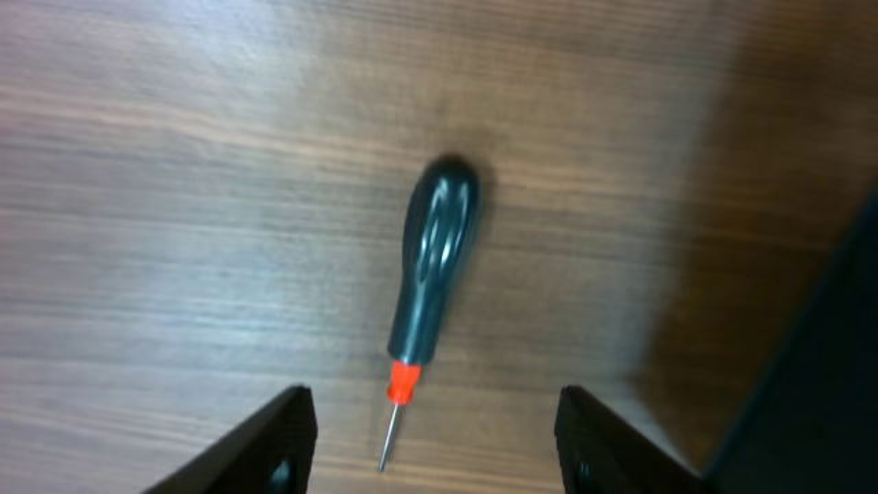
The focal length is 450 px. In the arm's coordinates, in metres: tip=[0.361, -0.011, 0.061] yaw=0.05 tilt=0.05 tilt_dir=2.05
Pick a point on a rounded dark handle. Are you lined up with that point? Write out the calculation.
Rounded dark handle: pixel (443, 217)
Spot straight below the gripper: (440, 282)
Error right in the picture ≈ 0.000 m
Error up in the picture ≈ 0.024 m
Picture right, in the arm's axes = (cos(yaw), sin(yaw)) = (cos(0.05), sin(0.05)) = (0.999, 0.050)
Picture up, in the arm's axes = (-sin(yaw), cos(yaw)) = (-0.050, 0.999)
Move = error right * picture right + error up * picture up = 0.000 * (0.999, 0.050) + 0.024 * (-0.050, 0.999) = (-0.001, 0.024) m
New position = tip + move = (0.361, -0.011) + (-0.001, 0.024) = (0.360, 0.013) m
Distance to move = sqrt((-0.001)^2 + 0.024^2) = 0.024 m
Lined up (within 0.02 m)? 0.024 >= 0.02, so no
